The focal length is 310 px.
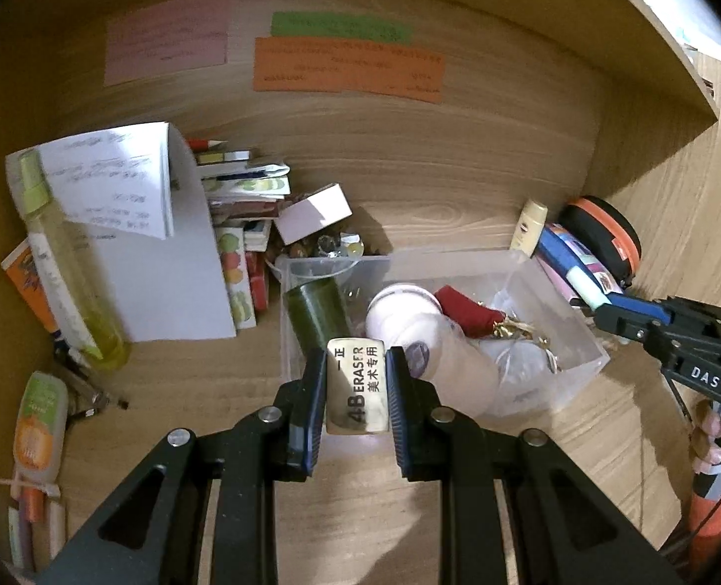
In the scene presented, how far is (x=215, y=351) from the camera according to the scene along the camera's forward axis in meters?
0.268

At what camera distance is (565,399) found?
0.243 metres

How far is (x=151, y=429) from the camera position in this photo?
193 millimetres

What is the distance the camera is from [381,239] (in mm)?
399

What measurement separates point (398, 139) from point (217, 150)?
0.657ft

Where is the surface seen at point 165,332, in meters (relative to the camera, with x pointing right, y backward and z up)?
(-0.196, -0.262, -0.042)

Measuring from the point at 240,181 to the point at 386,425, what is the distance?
0.221 metres

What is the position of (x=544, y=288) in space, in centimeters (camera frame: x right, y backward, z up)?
(18.8, -27.2, 0.3)

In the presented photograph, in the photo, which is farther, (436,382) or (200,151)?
(200,151)

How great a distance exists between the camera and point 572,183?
0.402 m

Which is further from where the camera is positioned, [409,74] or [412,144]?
[412,144]

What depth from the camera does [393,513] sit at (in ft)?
0.568

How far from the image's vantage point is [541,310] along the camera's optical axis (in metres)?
0.276

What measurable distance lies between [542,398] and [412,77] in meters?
0.347

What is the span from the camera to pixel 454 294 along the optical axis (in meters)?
0.228

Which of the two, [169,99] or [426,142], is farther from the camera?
[426,142]

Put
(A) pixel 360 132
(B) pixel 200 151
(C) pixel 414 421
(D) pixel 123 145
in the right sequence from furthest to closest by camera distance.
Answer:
(A) pixel 360 132, (B) pixel 200 151, (D) pixel 123 145, (C) pixel 414 421

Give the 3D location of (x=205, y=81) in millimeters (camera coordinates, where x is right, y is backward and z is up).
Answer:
(-158, -226, 213)

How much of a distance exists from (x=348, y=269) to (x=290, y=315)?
9.4 centimetres

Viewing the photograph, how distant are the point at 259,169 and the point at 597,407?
0.414 meters

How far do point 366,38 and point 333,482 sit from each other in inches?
15.81

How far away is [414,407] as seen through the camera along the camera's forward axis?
0.084 meters

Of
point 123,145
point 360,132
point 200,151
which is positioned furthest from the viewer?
point 360,132
